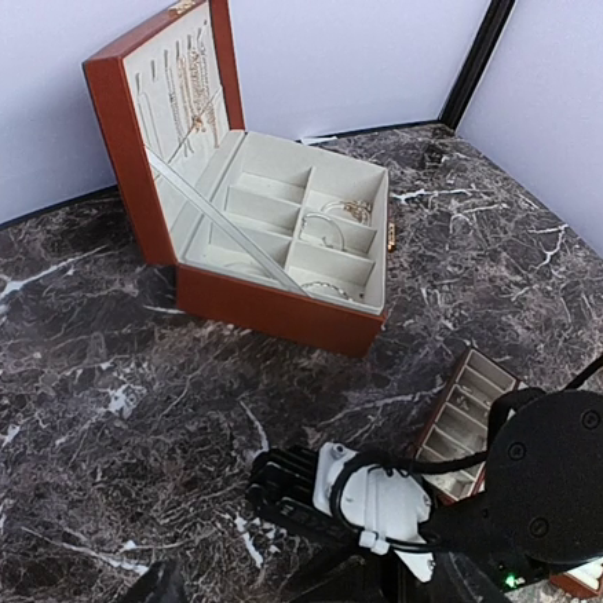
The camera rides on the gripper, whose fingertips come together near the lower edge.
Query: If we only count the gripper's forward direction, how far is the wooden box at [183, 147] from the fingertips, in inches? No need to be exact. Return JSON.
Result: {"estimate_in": 14}
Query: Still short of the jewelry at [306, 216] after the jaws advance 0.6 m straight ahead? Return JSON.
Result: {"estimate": false}
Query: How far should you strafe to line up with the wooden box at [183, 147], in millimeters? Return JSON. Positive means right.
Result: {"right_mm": -105}
